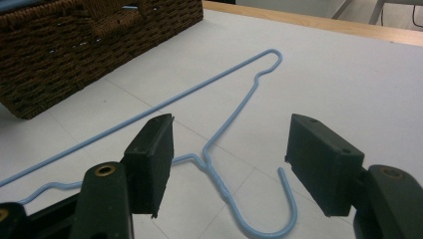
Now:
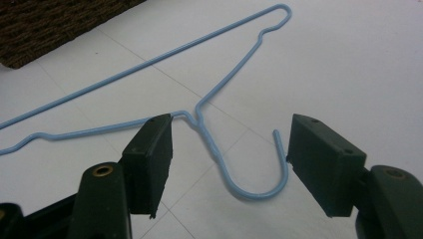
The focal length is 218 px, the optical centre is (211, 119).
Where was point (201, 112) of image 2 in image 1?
[208, 154]
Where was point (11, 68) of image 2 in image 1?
[24, 119]
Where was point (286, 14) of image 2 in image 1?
[277, 58]
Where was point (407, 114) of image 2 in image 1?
[398, 145]
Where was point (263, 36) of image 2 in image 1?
[259, 78]
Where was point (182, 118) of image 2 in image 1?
[191, 160]
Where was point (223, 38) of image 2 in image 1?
[223, 82]
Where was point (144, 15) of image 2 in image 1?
[147, 63]
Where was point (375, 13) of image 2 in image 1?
[355, 54]
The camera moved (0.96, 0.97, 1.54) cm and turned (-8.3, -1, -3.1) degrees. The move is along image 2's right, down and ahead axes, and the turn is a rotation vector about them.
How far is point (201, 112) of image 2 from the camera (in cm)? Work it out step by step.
Match in image 1: (208, 154)
Lens distortion: small
Without the rotation = (208, 154) rotated by (8.3, 1, 3.1) degrees = (211, 122)
Shift in x = 211 - 201 = 10 px
Pixels from centre = 211 - 211 = 0 px
Depth = (focal length * move right - pixels from centre * move ahead) / shift = (218 * 0.96 - 0 * 1.54) / 10 = (209.28 - 0) / 10 = 209.28 / 10 = 20.9 cm
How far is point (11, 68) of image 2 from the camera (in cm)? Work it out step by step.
Match in image 1: (24, 119)
Lens distortion: small
Without the rotation = (24, 119) rotated by (8.3, 1, 3.1) degrees = (29, 77)
Shift in x = 29 - 11 = 18 px
Pixels from centre = 29 - 211 = -182 px
Depth = (focal length * move right - pixels from centre * move ahead) / shift = (218 * 0.96 - (-182) * 1.54) / 18 = (209.28 - (-280.28)) / 18 = 489.56 / 18 = 27.2 cm
